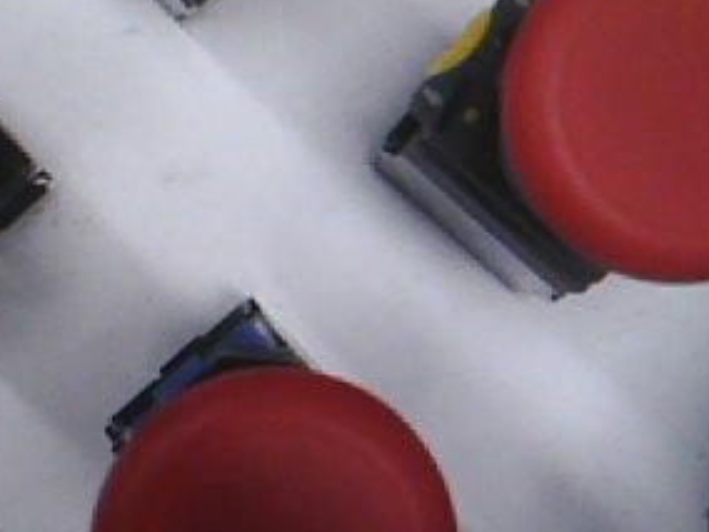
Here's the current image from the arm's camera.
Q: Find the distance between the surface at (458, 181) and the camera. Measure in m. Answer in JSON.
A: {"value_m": 0.170}
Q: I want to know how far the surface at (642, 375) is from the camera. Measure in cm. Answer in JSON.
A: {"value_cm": 20.8}
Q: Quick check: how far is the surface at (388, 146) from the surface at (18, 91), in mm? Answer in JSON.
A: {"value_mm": 60}
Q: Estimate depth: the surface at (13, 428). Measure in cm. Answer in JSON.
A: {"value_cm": 19.3}
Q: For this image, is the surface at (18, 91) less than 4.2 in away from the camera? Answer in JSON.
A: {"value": false}
